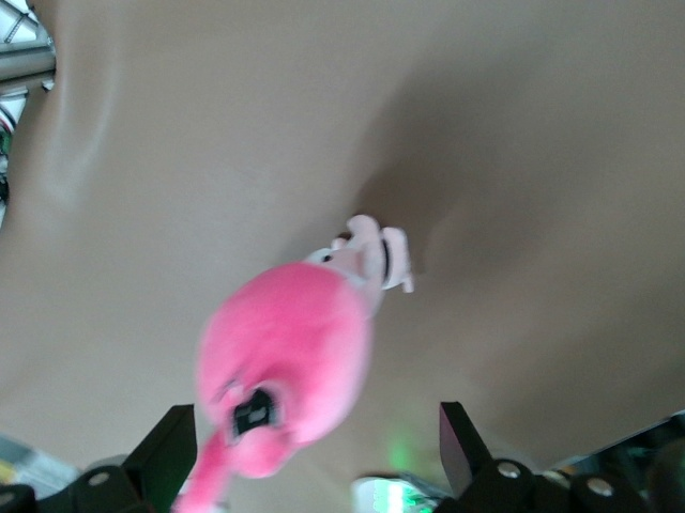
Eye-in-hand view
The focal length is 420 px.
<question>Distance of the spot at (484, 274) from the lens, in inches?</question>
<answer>25.5 in</answer>
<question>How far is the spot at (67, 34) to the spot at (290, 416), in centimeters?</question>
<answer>59.0 cm</answer>
